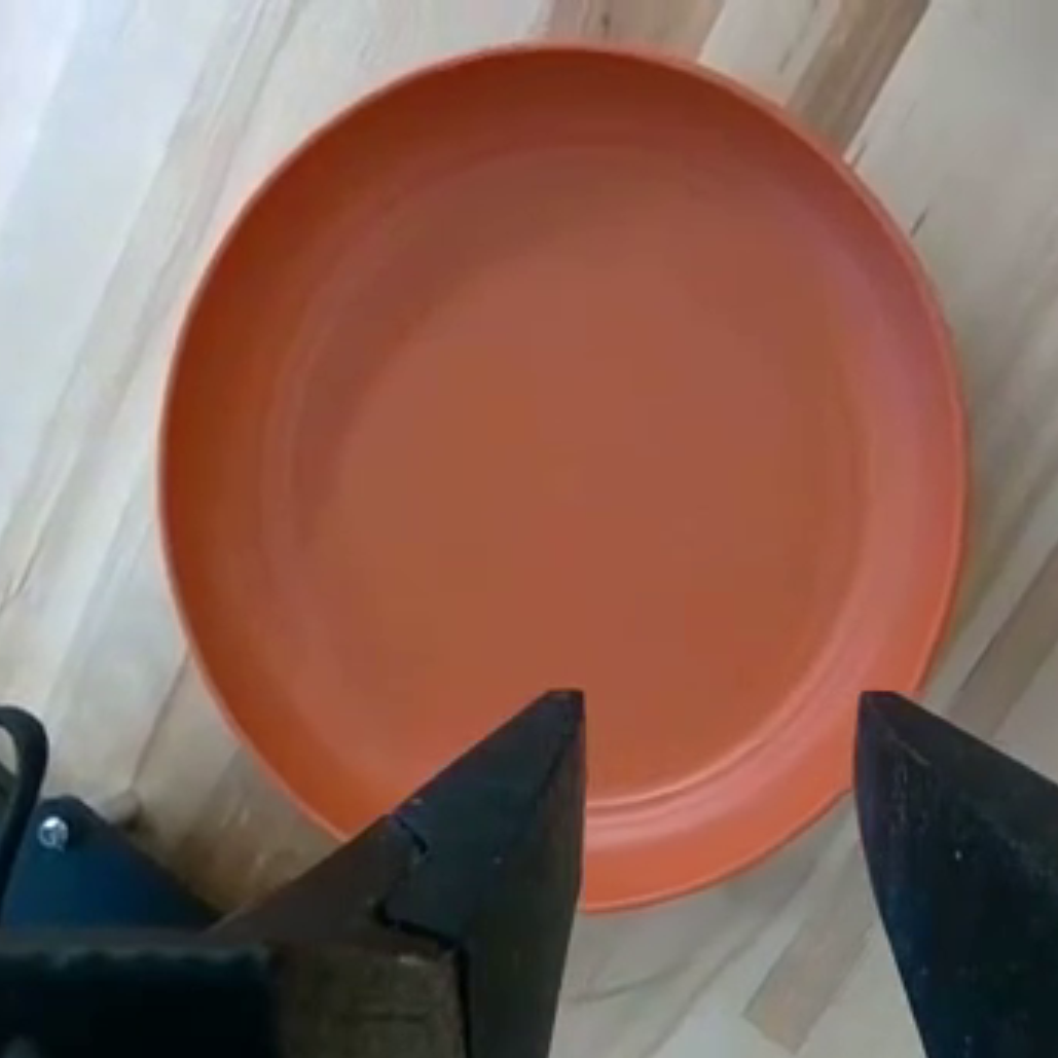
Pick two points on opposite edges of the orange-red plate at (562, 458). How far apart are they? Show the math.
Physical span ≈ 19.6 cm
Edge pixels: (181, 345), (953, 583)
Span in pixels = √((953 - 181)² + (583 - 345)²) = 808 px
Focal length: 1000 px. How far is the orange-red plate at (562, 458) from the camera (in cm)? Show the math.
Depth = focal length × physical span / span in pixels = 1000 × 19.6 / 808 = 24.3 cm
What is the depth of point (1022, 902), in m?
0.07
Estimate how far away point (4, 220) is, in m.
0.31
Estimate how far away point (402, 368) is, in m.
0.26
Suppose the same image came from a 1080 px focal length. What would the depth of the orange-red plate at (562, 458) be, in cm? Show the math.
Depth = focal length × physical span / span in pixels = 1080 × 19.6 / 808 = 26.2 cm
